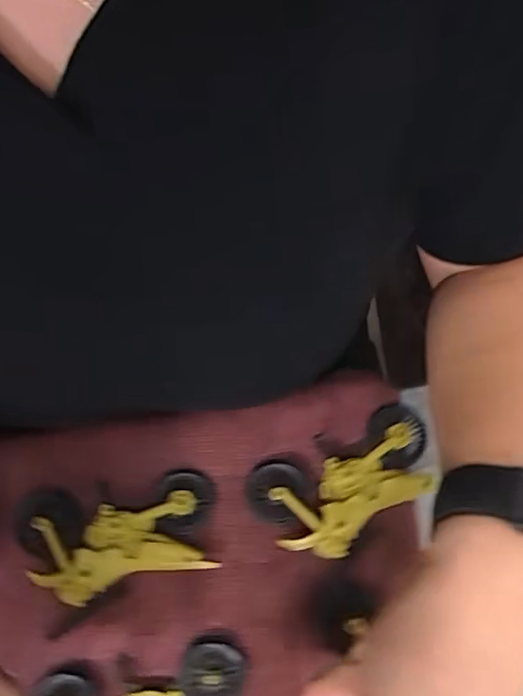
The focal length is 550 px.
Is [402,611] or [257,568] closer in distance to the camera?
[402,611]

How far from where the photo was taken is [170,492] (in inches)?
13.23

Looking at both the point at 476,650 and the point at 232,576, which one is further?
the point at 232,576

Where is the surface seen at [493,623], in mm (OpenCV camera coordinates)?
(88, 105, 208)

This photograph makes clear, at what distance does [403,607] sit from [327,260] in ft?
0.627

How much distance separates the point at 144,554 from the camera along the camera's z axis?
0.323m

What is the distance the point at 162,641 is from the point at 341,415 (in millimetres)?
172

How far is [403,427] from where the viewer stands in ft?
1.112

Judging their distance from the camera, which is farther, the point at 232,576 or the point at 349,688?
the point at 232,576

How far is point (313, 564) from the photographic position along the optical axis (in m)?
0.332

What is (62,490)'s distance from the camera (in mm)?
341

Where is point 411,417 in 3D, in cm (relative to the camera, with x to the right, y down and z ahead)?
(9.7, 4.5, 35.4)

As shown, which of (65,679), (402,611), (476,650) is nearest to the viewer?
(476,650)

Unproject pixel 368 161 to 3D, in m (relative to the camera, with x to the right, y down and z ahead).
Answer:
(0.062, -0.108, 0.318)

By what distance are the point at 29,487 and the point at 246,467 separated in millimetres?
136

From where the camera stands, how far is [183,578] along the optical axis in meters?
0.327

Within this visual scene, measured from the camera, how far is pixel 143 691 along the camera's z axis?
314mm

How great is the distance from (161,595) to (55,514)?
0.081 metres

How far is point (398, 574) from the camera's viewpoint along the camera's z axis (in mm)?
330

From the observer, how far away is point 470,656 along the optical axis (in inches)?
7.95

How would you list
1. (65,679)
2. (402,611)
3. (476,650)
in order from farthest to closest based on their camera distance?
(65,679) > (402,611) > (476,650)

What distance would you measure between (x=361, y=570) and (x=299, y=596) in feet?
0.132

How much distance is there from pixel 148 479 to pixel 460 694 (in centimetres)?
21.0
